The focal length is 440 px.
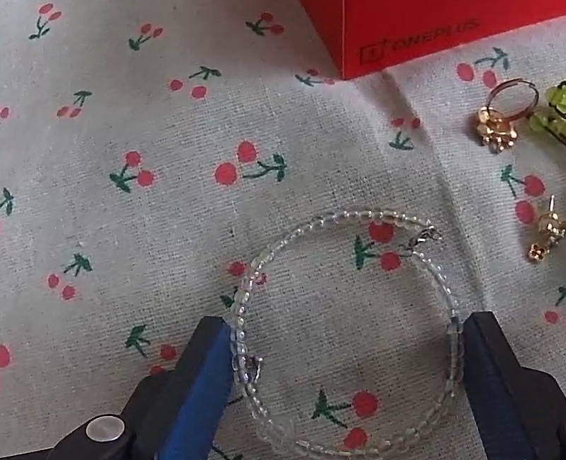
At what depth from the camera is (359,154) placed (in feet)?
0.45

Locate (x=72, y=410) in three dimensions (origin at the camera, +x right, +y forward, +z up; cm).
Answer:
(-5.5, 12.2, -4.7)

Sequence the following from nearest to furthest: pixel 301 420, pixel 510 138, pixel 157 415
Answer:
1. pixel 157 415
2. pixel 301 420
3. pixel 510 138

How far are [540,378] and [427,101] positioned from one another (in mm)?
87

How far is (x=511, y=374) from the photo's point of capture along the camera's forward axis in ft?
0.28

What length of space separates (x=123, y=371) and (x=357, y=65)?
4.19 inches

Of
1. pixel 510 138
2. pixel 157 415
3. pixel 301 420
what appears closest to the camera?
pixel 157 415

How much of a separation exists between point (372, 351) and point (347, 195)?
0.04m

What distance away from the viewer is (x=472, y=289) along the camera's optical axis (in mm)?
123

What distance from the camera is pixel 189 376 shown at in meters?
0.10

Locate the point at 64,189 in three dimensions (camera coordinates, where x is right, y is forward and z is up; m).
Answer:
(-0.063, 0.142, 0.010)

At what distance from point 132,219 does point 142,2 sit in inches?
3.12

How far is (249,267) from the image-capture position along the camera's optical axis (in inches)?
5.16

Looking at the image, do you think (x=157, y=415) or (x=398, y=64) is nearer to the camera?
(x=157, y=415)

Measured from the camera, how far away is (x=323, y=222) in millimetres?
133

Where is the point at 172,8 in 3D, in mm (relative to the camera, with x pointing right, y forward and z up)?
(-39, 161, 73)

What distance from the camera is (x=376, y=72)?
148 mm

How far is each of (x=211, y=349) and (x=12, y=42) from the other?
138 mm

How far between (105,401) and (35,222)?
0.178 ft

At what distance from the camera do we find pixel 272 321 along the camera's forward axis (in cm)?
12.6

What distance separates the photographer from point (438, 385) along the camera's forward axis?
0.11 metres

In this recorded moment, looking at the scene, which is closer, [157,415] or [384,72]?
[157,415]
